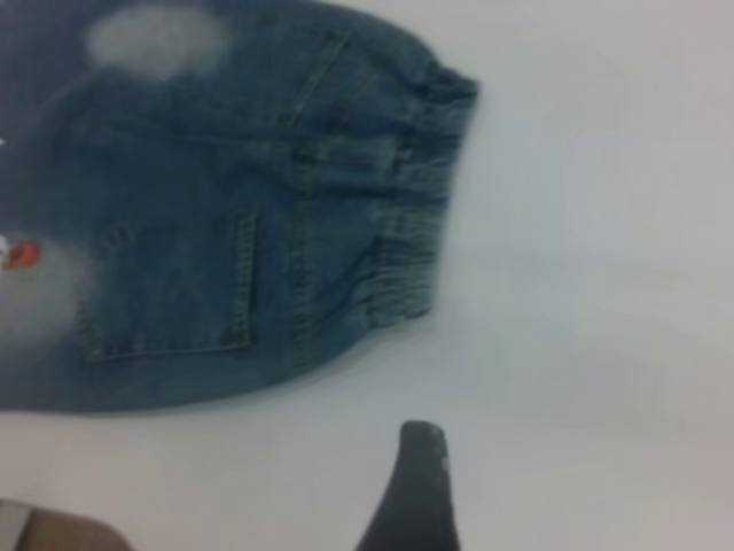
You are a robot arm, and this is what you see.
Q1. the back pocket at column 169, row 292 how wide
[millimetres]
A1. The back pocket at column 169, row 292: about 129 millimeters.

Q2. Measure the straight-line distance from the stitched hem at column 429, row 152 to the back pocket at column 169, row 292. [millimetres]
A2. It's about 218 millimeters.

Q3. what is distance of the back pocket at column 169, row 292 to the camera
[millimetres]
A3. Approximately 505 millimeters.

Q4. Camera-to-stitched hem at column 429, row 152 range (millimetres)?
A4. It's 524 millimeters away.

